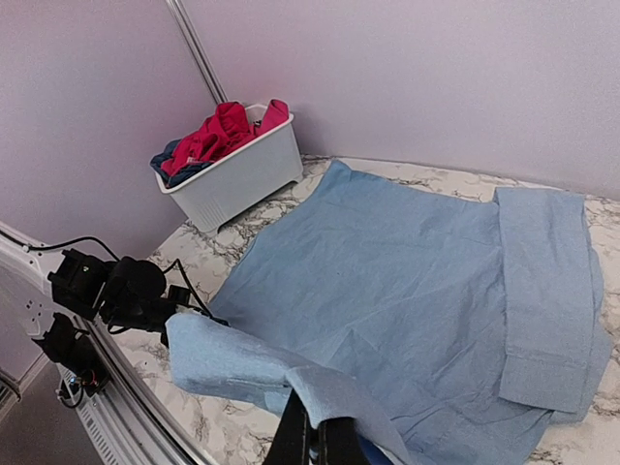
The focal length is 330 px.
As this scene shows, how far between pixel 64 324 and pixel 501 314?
0.77 m

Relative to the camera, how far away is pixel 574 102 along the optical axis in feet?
1.34

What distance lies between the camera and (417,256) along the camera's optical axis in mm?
535

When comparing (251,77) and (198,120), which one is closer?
(251,77)

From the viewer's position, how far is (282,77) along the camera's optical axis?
0.79m

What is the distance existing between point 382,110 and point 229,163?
1.162 feet

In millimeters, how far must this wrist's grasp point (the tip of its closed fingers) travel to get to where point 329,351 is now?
387

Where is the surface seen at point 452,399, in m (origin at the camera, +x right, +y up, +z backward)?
(0.185, -0.208, -0.345)

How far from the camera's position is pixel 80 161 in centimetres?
70.3

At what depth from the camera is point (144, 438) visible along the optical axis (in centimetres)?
43.1

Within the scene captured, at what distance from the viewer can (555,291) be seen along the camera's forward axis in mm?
390

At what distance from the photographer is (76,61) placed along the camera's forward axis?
626 mm

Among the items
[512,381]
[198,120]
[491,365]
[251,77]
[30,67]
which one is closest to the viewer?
[512,381]

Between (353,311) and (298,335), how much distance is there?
0.301 ft

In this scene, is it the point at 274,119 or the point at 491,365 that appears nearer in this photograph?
the point at 491,365

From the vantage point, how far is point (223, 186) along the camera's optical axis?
72.4 cm

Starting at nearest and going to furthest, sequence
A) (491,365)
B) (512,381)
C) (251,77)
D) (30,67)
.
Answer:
(512,381) → (491,365) → (30,67) → (251,77)

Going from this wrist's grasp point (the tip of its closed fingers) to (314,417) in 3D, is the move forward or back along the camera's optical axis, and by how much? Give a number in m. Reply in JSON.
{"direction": "back", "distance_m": 0.020}

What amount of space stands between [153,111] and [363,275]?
28.37 inches

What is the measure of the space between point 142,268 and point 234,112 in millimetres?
610

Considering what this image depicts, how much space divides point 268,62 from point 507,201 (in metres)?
0.65

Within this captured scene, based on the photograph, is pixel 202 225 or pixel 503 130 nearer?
pixel 503 130

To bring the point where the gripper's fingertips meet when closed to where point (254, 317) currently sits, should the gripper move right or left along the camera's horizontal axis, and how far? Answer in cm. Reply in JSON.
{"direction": "left", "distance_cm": 8.3}

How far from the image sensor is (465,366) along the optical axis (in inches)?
14.70

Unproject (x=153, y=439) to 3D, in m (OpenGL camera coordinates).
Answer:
(-0.238, -0.335, -0.427)

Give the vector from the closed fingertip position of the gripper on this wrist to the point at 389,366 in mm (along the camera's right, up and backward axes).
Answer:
(117, -132, -320)

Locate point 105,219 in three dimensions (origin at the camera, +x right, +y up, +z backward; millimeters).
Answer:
(-524, 29, -785)
